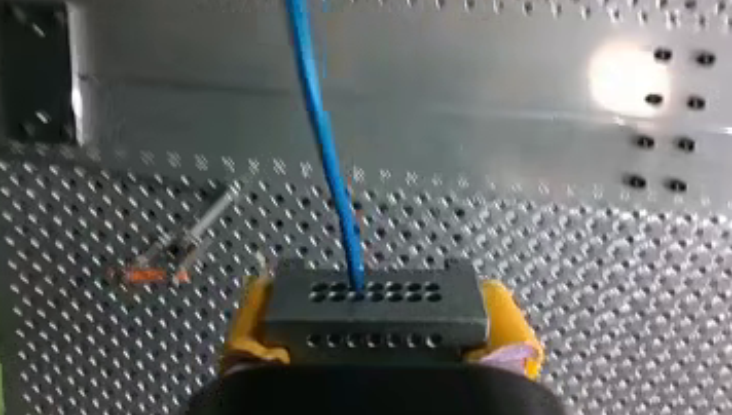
What distance separates the spot at (461, 163) from the spot at (212, 99)?
[A] 190 millimetres
[B] 89 millimetres
[C] 130 millimetres
[D] 277 millimetres
Answer:
A
Distance of the spot at (461, 163) from the lens?
[A] 267 millimetres
[B] 463 millimetres
[C] 1388 millimetres
[D] 801 millimetres
Answer:
B
distance camera the spot at (192, 144)
[A] 150 millimetres
[B] 465 millimetres
[C] 319 millimetres
[D] 219 millimetres
Answer:
B
what depth is the spot at (490, 54) at
[A] 439 millimetres
[B] 1412 millimetres
[C] 787 millimetres
Answer:
A
depth of the spot at (179, 35)
[A] 4004 millimetres
[B] 443 millimetres
[C] 922 millimetres
[D] 1922 millimetres
Answer:
B
From where this photo was taken, how far away is the spot at (663, 235)?
[A] 1313 millimetres
[B] 473 millimetres
[C] 788 millimetres
Answer:
B
How far from the camera would you say the spot at (107, 183) is?
[A] 1105 millimetres
[B] 725 millimetres
[C] 476 millimetres
Answer:
C
